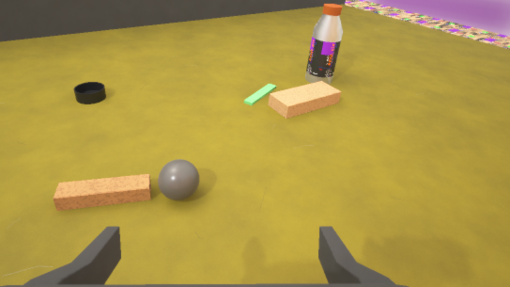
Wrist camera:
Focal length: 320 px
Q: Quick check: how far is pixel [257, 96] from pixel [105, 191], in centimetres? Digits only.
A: 28.0
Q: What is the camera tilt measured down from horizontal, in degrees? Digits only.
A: 35
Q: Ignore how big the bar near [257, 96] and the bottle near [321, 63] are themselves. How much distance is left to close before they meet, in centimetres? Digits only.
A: 7.2
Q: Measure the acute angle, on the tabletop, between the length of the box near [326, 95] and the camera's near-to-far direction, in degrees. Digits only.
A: 52
